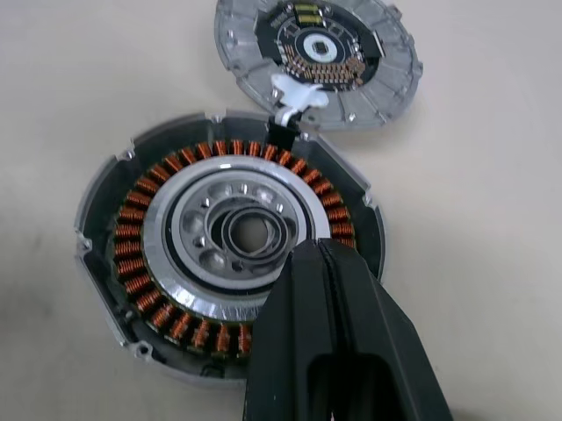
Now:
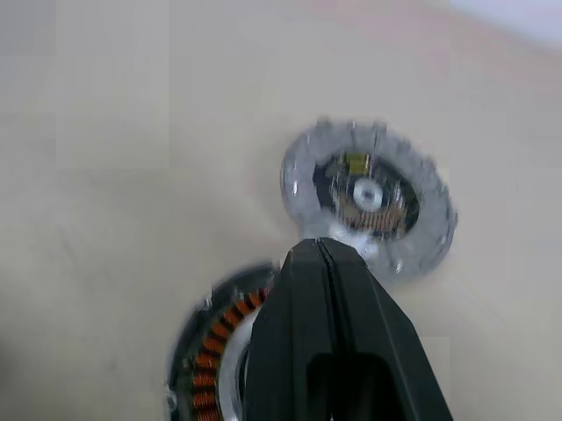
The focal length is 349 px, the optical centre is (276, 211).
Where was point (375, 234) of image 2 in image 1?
[328, 85]
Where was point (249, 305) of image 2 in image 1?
[183, 162]
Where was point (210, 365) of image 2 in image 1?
[135, 216]
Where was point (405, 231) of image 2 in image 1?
[362, 82]
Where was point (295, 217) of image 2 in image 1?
[232, 67]
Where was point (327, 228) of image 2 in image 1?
[270, 78]
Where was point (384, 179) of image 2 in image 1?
[340, 29]
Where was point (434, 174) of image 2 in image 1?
[397, 24]
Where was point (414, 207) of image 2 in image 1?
[373, 58]
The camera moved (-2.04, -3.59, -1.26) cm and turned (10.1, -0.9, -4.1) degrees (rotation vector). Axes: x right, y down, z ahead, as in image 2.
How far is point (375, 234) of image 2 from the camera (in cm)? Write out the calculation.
Match in image 1: (328, 85)
Lens distortion: small
With the camera's turn undone = (328, 85) rotated by (-10.1, 0.9, 4.1) degrees = (338, 155)
Parallax in y = 155 - 234 = -79 px
Pixels from centre = 155 - 211 = -56 px
Depth = (focal length × move down - pixels from centre × move ahead) / parallax = (349 × (-3.59) - (-56) × (-1.26)) / (-79) = (-1252.91 - 70.56) / (-79) = -1323.47 / (-79) = 16.8 cm
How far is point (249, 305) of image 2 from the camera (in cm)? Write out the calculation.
Match in image 1: (183, 162)
Lens distortion: small
With the camera's turn undone = (183, 162) rotated by (-10.1, 0.9, 4.1) degrees = (191, 218)
Parallax in y = 218 - 305 = -87 px
Pixels from centre = 218 - 211 = 7 px
Depth = (focal length × move down - pixels from centre × move ahead) / parallax = (349 × (-3.59) - 7 × (-1.26)) / (-87) = (-1252.91 - (-8.82)) / (-87) = -1244.09 / (-87) = 14.3 cm
